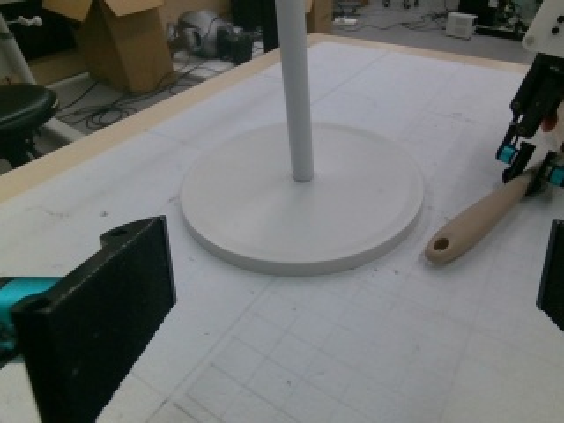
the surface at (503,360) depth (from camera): 0.21 meters
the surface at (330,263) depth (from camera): 0.26 meters
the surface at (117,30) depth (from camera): 1.99 meters
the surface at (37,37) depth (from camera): 2.23 meters
